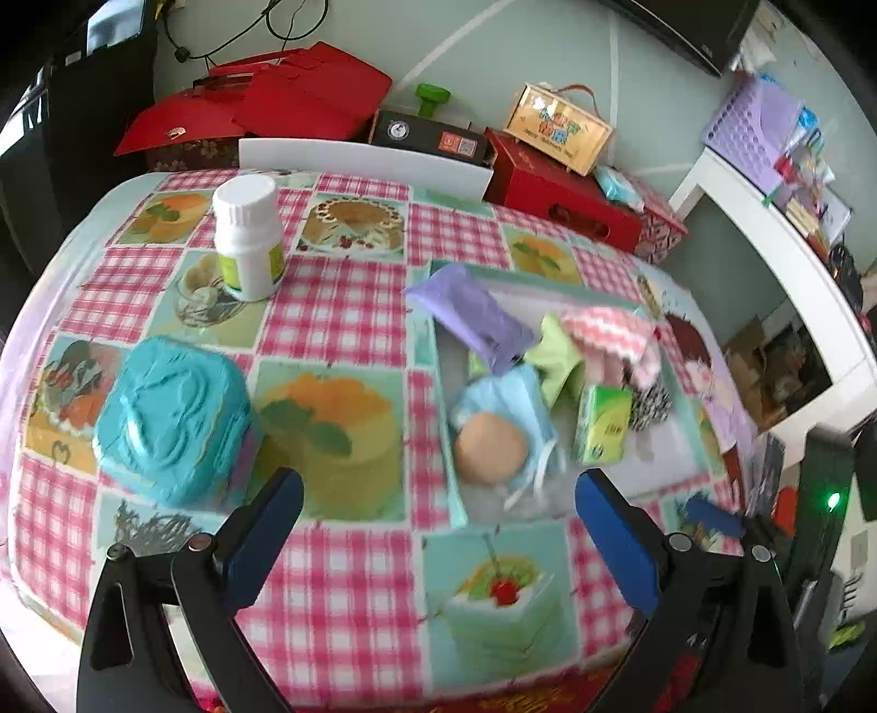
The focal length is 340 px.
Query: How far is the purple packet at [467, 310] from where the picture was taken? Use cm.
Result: Its depth is about 25.4 cm.
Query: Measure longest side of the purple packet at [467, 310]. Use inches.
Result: It's 3.8 in long.
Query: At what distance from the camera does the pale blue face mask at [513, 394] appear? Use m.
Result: Roughly 0.235 m from the viewpoint.
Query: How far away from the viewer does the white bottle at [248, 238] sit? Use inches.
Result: The camera is 7.9 in from the white bottle at [248, 238].
